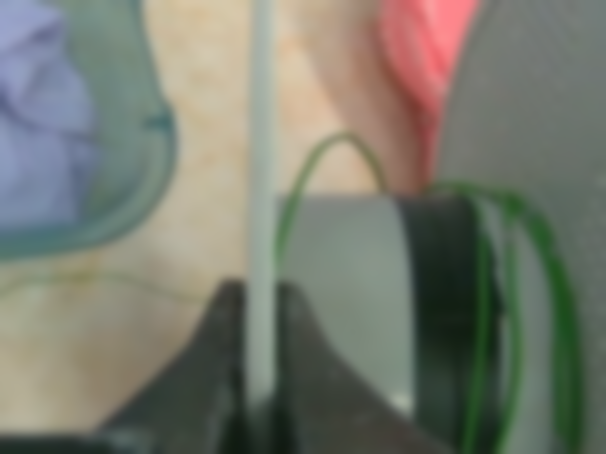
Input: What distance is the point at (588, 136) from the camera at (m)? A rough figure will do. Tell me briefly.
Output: It's about 0.14 m away.
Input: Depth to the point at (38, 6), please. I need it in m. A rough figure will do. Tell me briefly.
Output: 0.48 m from the camera.
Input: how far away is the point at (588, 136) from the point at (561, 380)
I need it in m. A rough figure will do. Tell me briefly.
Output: Just about 0.05 m.
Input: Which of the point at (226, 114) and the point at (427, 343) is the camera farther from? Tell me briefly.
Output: The point at (226, 114) sits farther back.
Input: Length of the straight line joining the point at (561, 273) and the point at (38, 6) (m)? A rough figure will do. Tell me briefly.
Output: My estimate is 0.42 m.
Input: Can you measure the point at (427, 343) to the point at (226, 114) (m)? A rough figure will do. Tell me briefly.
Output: 0.47 m or so.
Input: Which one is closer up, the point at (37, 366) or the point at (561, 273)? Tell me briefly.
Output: The nearer one is the point at (561, 273).
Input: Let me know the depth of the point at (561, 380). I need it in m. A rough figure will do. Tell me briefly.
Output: It's 0.15 m away.
